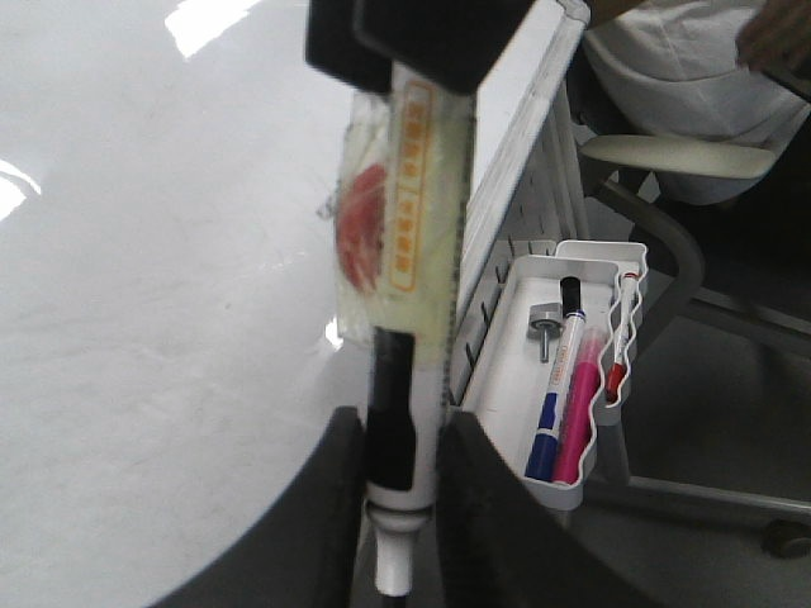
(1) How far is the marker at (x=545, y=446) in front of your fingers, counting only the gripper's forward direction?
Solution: around 237mm
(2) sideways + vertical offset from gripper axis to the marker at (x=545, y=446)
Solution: 92mm right and 167mm down
